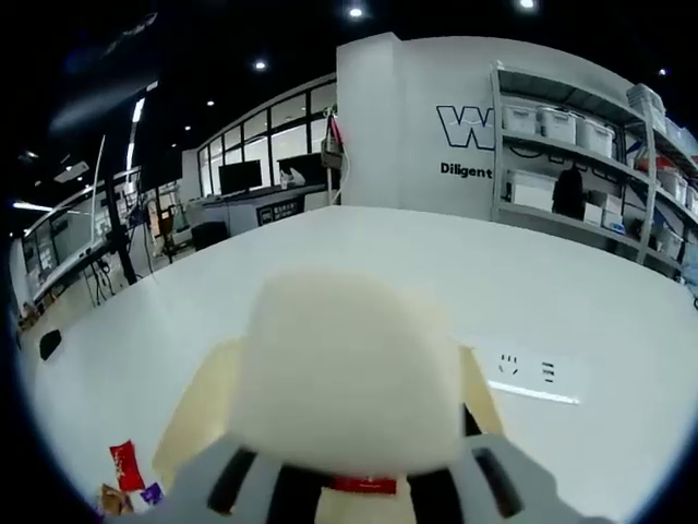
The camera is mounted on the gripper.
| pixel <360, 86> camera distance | 71.4 in |
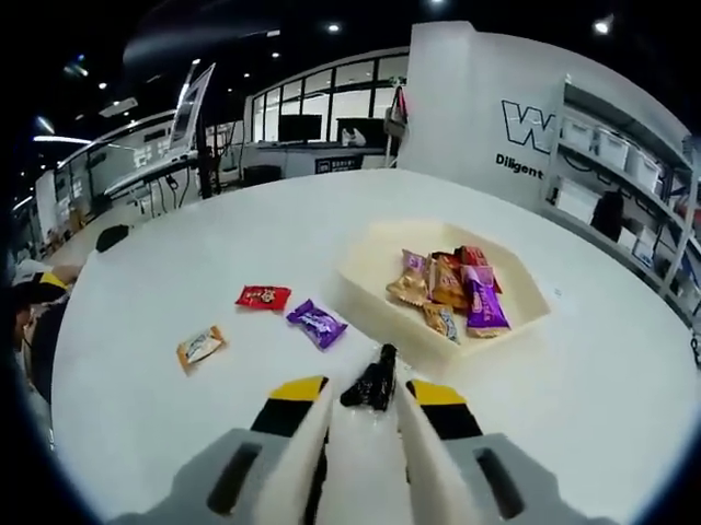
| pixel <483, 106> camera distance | 64.5 in |
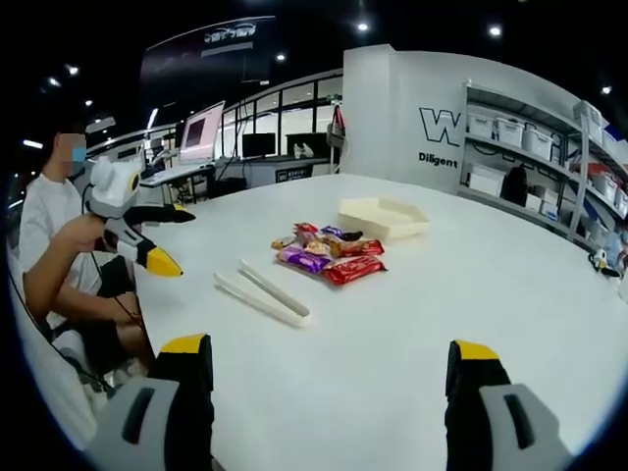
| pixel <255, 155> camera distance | 104.8 in |
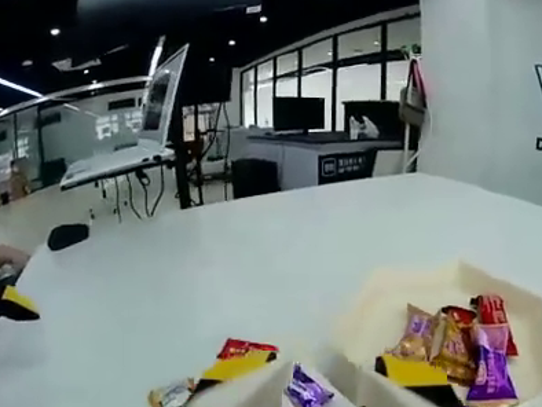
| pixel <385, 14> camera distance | 111.6 in |
